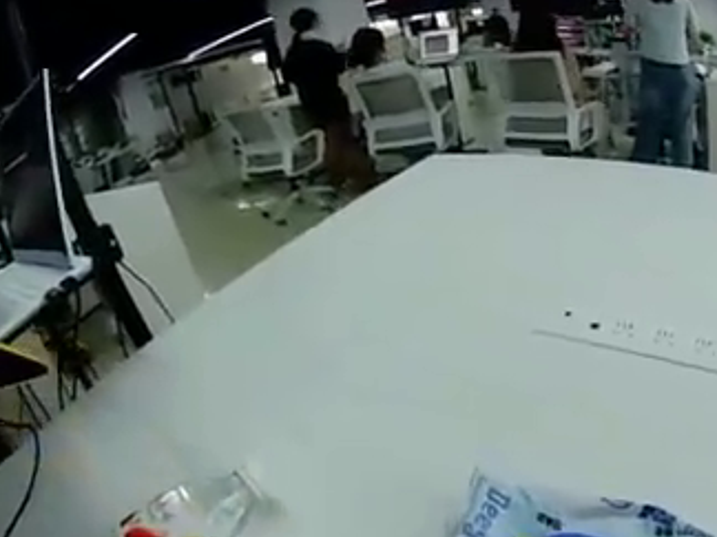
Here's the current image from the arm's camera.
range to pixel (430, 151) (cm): 283.2
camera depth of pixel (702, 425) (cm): 27.3
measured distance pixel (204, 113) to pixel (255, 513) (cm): 597.0
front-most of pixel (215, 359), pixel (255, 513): pixel (255, 513)
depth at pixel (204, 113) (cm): 553.3
